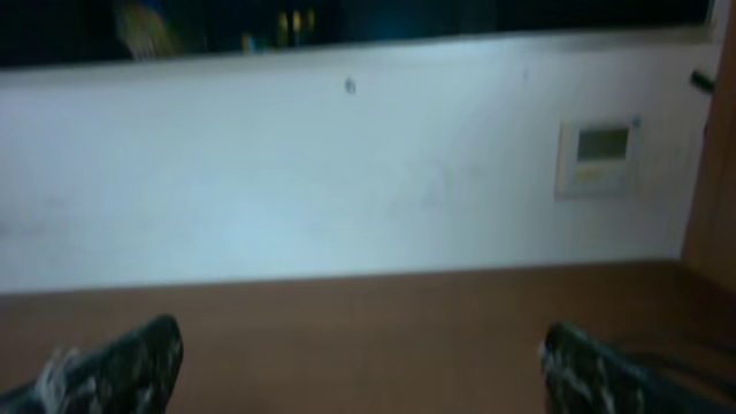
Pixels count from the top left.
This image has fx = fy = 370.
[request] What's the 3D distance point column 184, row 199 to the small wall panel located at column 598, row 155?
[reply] About 71.1 centimetres, straight-line.
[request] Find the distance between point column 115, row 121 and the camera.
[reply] Approximately 60.6 centimetres.
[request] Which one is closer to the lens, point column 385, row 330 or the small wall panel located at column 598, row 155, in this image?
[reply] That's point column 385, row 330.
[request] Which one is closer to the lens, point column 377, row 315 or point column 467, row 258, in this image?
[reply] Point column 377, row 315 is in front.
